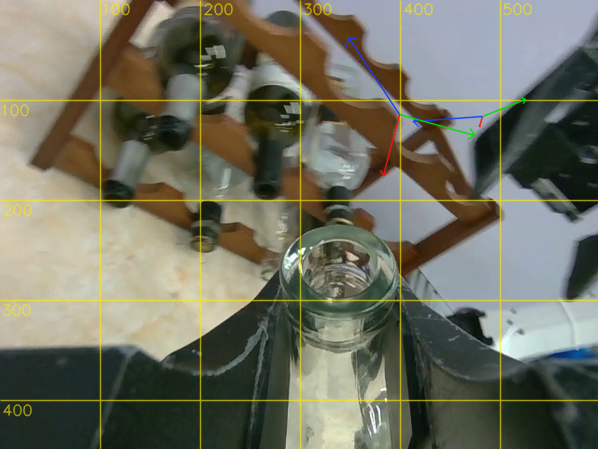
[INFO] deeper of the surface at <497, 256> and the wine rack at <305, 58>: surface at <497, 256>
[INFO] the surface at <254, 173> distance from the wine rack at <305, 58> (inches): 4.5
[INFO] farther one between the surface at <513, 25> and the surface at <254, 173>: surface at <513, 25>
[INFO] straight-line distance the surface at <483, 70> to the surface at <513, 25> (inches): 3.2
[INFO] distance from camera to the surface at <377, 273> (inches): 4.5
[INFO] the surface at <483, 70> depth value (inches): 27.0
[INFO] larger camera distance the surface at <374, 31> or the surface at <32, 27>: surface at <374, 31>
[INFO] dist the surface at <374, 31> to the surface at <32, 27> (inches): 20.5
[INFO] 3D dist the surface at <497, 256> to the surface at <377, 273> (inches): 31.3
